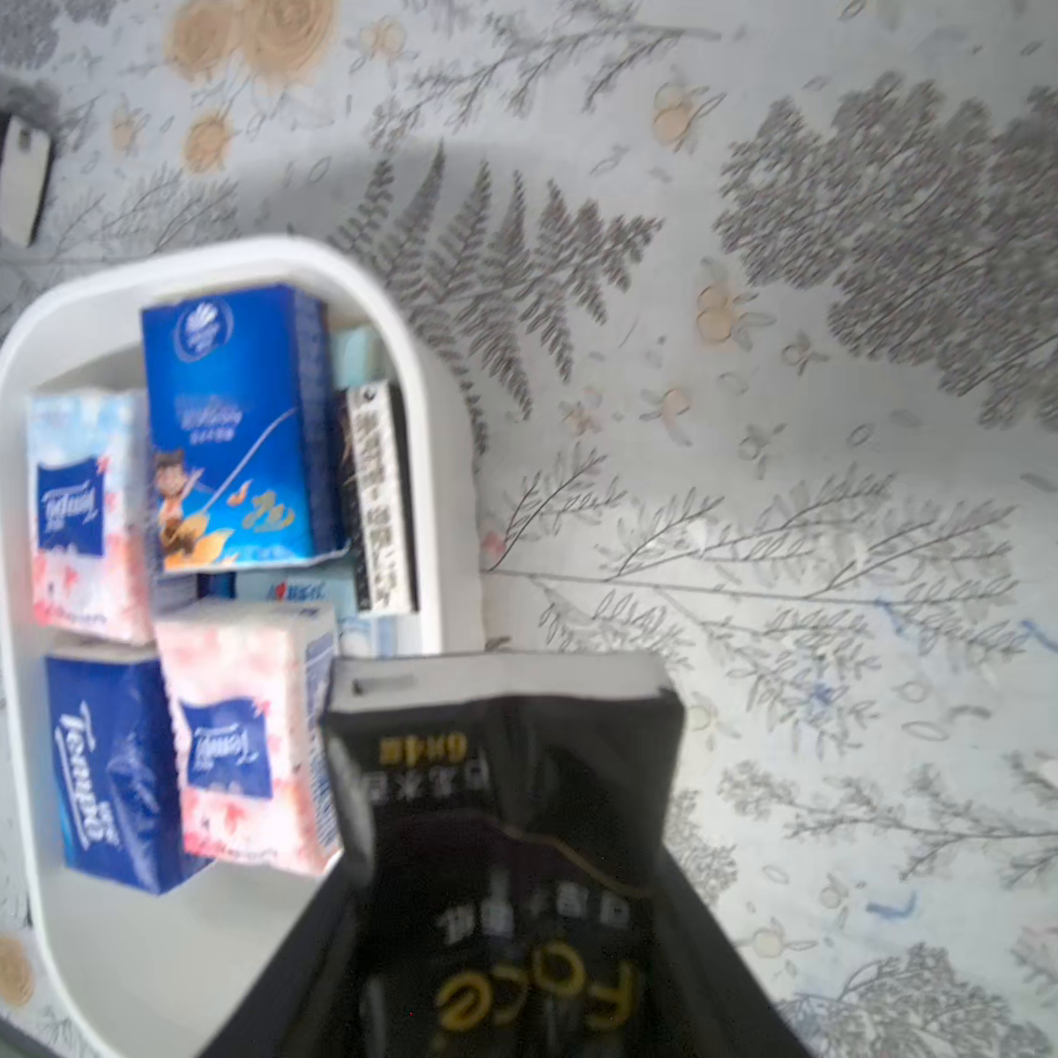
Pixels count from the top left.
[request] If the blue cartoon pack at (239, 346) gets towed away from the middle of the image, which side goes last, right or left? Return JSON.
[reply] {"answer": "right"}
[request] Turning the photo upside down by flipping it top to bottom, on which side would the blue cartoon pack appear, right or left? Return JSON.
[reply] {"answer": "left"}
